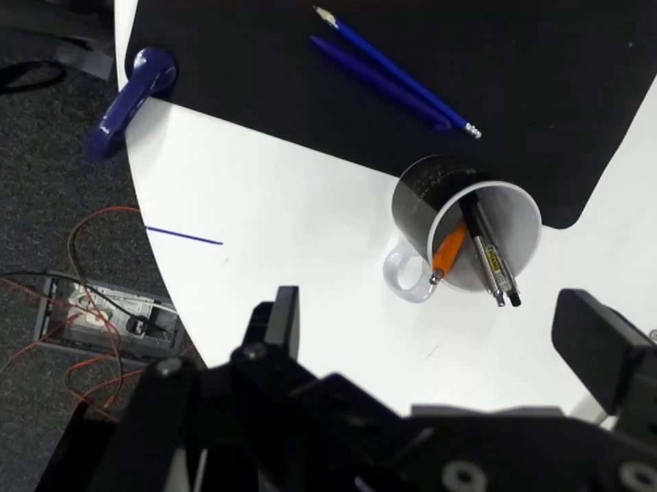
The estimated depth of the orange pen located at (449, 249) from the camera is 0.352 metres.
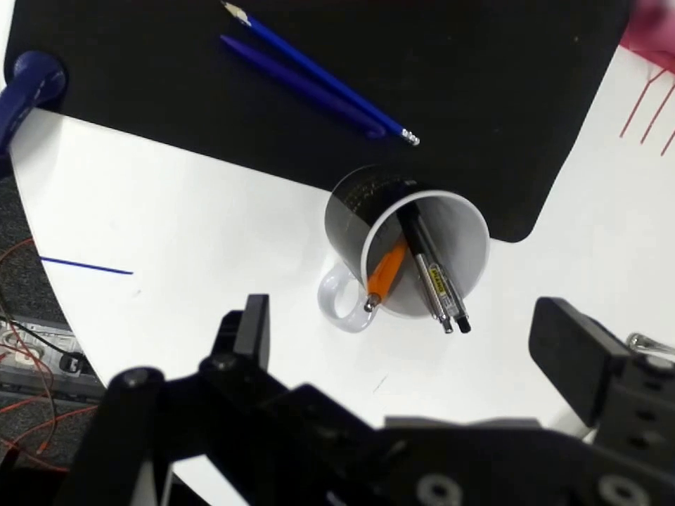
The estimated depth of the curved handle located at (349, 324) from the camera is 0.337 metres.
